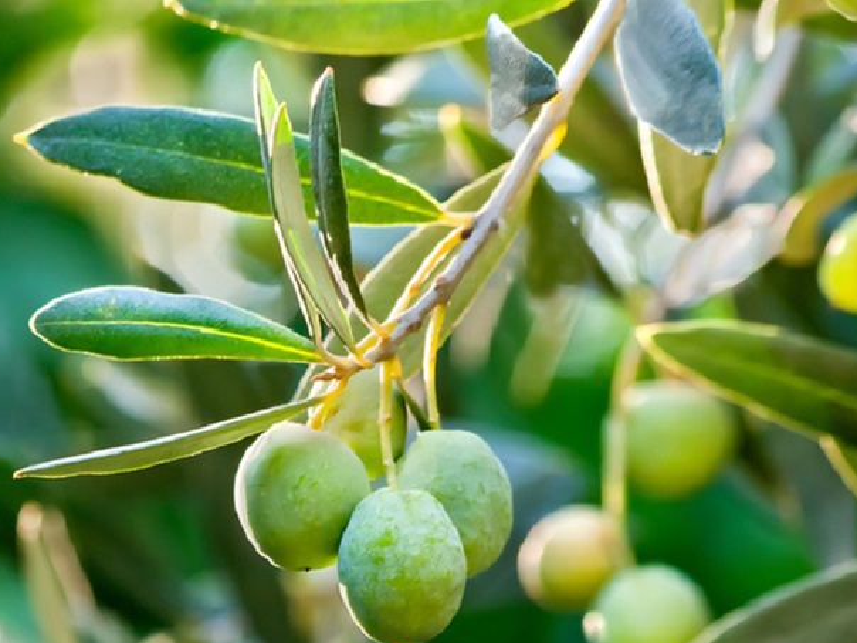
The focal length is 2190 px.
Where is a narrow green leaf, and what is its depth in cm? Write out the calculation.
Location: (212, 162)
Endpoints: (20, 136), (437, 205)
Size in pixels = sqrt((437 - 20)**2 + (205 - 136)**2) = 423 px
Actual size ~ 5.8 cm
Depth = focal length * actual size / size in pixels = 2190 * 5.8 / 423 = 30.0 cm
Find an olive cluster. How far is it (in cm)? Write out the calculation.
Location: (379, 524)
Endpoints: (243, 456), (493, 561)
Size in pixels = sqrt((493 - 243)**2 + (561 - 456)**2) = 271 px
Actual size ~ 3.4 cm
Depth = focal length * actual size / size in pixels = 2190 * 3.4 / 271 = 27.5 cm
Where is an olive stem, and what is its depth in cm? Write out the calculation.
Location: (388, 422)
Endpoints: (385, 361), (389, 487)
Size in pixels = sqrt((389 - 385)**2 + (487 - 361)**2) = 126 px
Actual size ~ 1.6 cm
Depth = focal length * actual size / size in pixels = 2190 * 1.6 / 126 = 27.8 cm
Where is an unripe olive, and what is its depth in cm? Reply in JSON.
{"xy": [402, 567], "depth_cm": 25.9}
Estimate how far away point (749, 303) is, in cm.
38.6
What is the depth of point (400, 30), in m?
0.308
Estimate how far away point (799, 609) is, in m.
0.327
